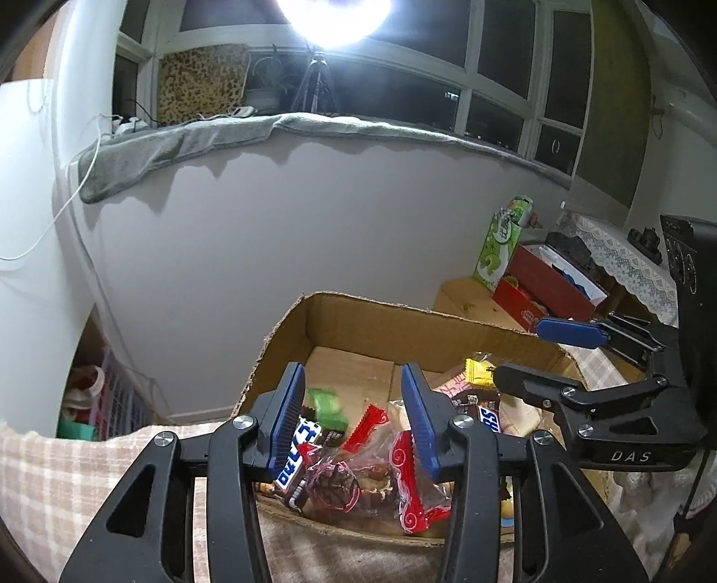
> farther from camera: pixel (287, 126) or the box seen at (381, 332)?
Pixel (287, 126).
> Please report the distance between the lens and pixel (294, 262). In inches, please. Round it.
23 in.
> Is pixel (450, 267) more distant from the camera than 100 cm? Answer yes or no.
No.
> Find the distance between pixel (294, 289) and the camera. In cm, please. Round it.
63 cm.
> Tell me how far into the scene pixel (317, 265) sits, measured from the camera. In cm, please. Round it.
62 cm.
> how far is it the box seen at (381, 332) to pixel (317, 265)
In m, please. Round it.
0.41 m.
